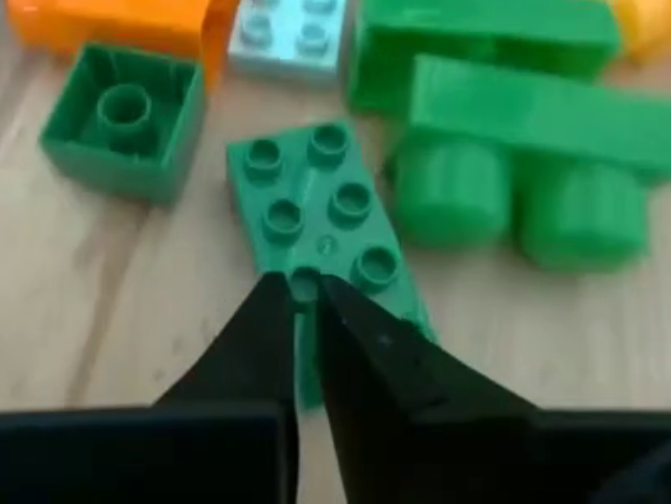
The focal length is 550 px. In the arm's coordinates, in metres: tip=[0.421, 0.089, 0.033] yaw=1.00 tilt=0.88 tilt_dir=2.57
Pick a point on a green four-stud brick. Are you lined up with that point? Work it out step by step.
Green four-stud brick: at (324, 218)
Spot straight below the gripper: (299, 335)
Error right in the image ≈ 0.005 m
Error up in the image ≈ 0.021 m
Image right, in the arm's axes = (cos(yaw), sin(yaw)) = (cos(1.00), sin(1.00)) = (0.540, 0.841)
Image up, in the arm's axes = (-sin(yaw), cos(yaw)) = (-0.841, 0.540)
Move = error right × image right + error up × image up = 0.005 × (0.540, 0.841) + 0.021 × (-0.841, 0.540) = (-0.015, 0.016) m
Target = tip + move = (0.421, 0.089) + (-0.015, 0.016) = (0.406, 0.105) m
Length of the move = √((-0.015)² + 0.016²) = 0.022 m
Lined up (within 0.02 m)? 0.022 ≥ 0.02, so no
